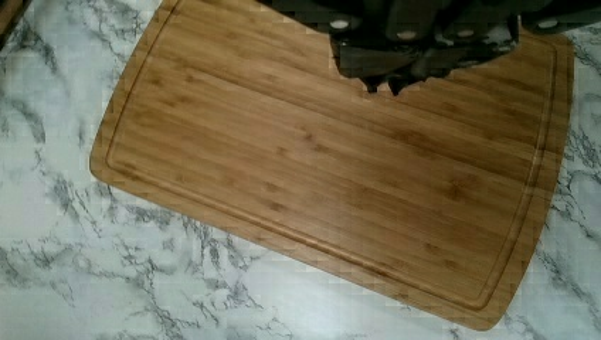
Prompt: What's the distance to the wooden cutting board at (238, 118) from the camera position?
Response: I'd estimate 16.6 inches.

